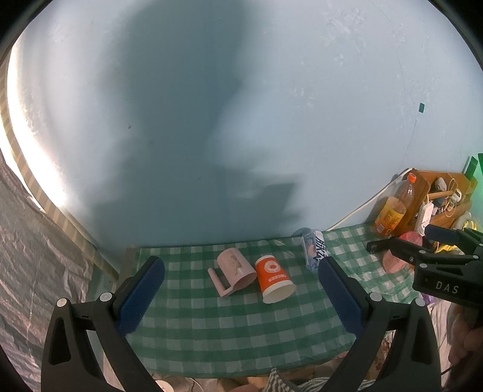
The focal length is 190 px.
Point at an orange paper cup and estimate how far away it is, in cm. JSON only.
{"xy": [274, 279], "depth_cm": 39.5}
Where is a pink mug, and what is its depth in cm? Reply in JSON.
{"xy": [235, 270], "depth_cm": 42.3}
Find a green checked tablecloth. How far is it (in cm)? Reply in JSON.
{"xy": [211, 326], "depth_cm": 37.5}
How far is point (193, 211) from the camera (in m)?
0.462
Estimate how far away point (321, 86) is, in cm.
27.6
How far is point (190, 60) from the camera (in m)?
0.232
